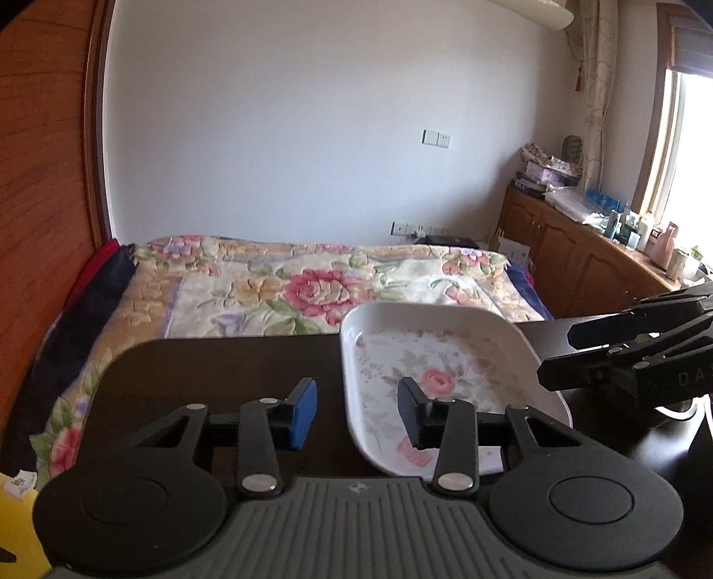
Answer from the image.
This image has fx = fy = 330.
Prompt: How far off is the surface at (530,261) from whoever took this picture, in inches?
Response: Close to 70 in.

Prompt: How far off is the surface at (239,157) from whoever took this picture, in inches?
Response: Close to 62 in.

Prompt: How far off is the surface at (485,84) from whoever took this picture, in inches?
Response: Close to 60 in.

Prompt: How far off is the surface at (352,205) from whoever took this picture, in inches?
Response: Close to 73 in.

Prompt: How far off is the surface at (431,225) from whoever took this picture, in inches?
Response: Close to 79 in.

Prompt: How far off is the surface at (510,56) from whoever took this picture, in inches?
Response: Close to 56 in.

